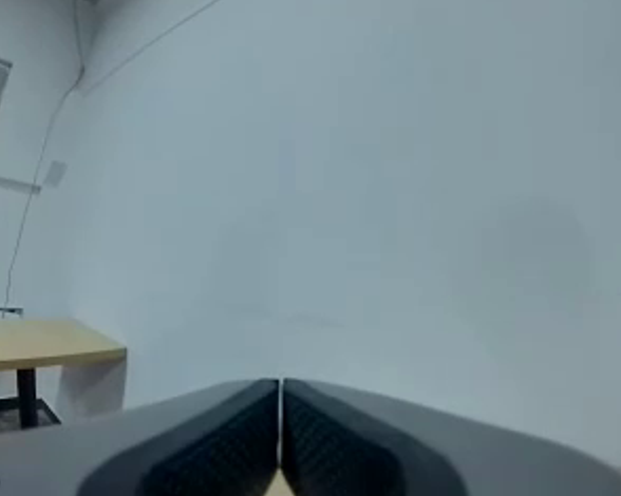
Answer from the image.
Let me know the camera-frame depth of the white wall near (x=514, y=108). 48.0 cm
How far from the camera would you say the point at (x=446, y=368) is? 51.1 cm
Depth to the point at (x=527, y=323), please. 45.7 cm
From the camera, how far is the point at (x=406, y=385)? 53.9 cm
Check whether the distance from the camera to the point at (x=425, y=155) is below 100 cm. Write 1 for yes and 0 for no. 1
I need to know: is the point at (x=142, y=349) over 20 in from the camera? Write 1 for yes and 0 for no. 1
